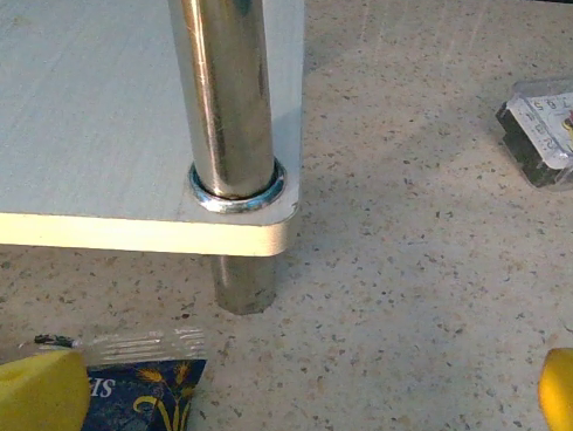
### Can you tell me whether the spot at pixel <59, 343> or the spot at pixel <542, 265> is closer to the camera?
Between the spot at pixel <59, 343> and the spot at pixel <542, 265>, the lens is nearest to the spot at pixel <59, 343>.

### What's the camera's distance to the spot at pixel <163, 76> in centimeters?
From the viewpoint of this photo, the spot at pixel <163, 76> is 18.2 centimeters away.

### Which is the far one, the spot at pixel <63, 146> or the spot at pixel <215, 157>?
Looking at the spot at pixel <63, 146> and the spot at pixel <215, 157>, the one further back is the spot at pixel <63, 146>.

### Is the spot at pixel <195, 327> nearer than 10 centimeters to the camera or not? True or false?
false

